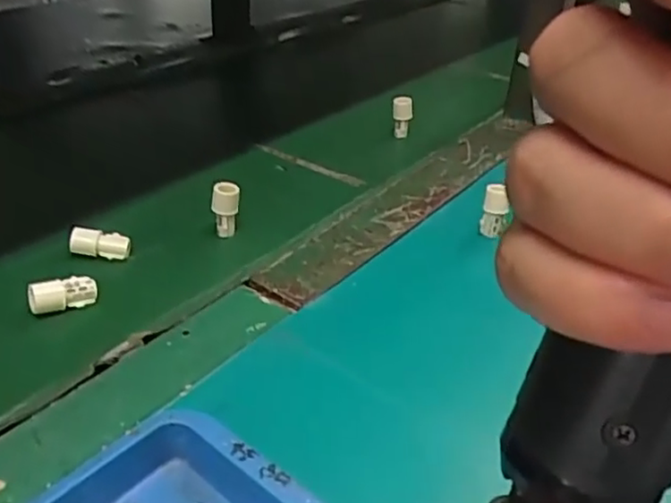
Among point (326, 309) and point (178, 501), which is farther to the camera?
point (326, 309)

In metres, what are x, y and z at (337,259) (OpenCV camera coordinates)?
(0.002, 0.006, 0.479)

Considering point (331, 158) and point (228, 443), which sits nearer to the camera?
point (228, 443)

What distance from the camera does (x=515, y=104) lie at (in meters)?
0.722

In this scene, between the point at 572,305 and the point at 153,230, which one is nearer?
the point at 572,305

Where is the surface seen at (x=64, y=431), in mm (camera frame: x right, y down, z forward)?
(-139, 92, 335)

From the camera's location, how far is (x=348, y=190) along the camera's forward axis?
59.9 centimetres

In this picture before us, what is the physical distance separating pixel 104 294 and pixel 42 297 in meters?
0.043

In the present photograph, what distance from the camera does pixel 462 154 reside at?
650 millimetres

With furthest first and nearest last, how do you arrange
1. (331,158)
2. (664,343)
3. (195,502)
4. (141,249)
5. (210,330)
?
(331,158) → (141,249) → (210,330) → (195,502) → (664,343)

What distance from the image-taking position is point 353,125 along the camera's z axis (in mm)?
720

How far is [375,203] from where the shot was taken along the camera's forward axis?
1.810ft

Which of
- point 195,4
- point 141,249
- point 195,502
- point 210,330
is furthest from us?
point 195,4

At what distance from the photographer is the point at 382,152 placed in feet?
2.425

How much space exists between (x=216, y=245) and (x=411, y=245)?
15.2 cm

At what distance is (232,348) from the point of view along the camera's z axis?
1.304 ft

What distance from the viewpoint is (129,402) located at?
35.8cm

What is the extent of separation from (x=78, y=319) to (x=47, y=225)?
0.681 metres

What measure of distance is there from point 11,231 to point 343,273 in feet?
2.531

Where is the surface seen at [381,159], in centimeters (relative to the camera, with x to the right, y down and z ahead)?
(5.3, -10.5, 75.0)

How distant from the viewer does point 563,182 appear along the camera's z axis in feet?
0.378

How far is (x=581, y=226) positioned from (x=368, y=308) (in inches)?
13.04

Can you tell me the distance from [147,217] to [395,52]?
34.15 inches
